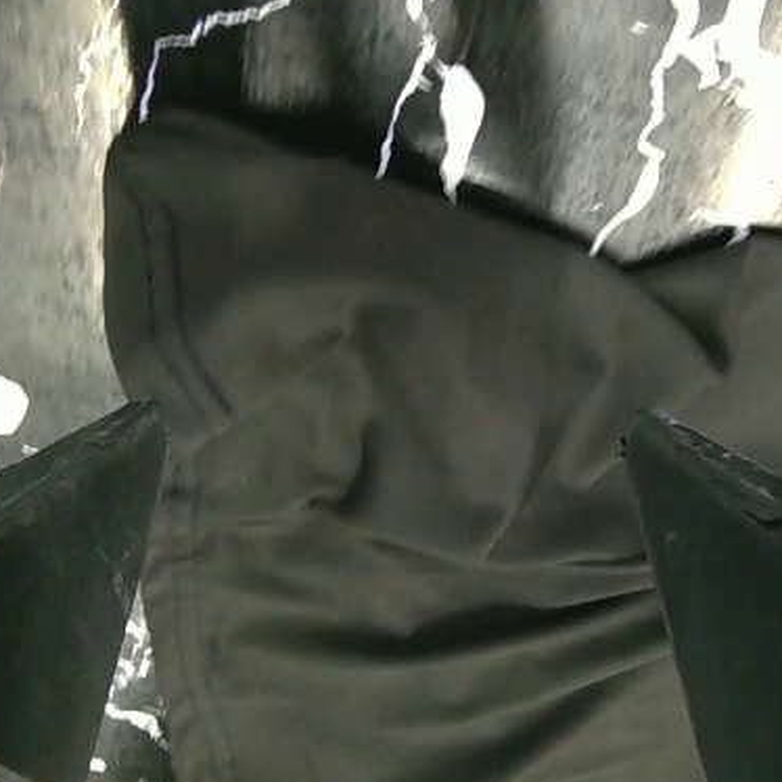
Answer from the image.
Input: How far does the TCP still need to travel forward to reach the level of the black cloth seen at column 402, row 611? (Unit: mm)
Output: 10 millimetres
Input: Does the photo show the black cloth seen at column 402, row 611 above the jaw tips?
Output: no
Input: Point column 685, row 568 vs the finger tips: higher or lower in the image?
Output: lower
